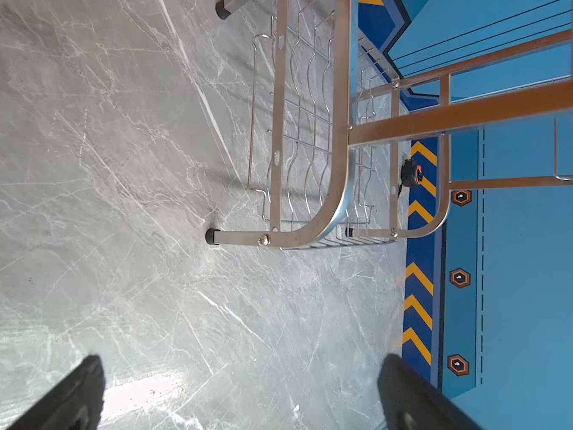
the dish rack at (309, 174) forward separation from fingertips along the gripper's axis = 343 millimeters
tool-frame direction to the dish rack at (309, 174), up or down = down
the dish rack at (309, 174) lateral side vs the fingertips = right
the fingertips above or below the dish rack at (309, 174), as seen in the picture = below
